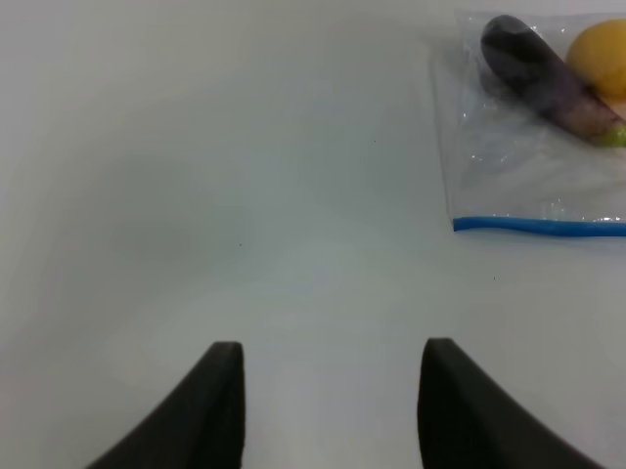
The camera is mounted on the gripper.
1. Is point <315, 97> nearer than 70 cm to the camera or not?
Yes.
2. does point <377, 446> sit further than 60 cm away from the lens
No.
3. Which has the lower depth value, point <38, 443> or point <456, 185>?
Point <38, 443>.
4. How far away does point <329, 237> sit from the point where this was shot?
Approx. 44.5 cm.
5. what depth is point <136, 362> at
Approx. 38.6 cm.
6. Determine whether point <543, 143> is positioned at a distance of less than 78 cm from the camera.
Yes.
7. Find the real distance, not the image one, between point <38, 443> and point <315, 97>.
Approx. 33.9 cm.
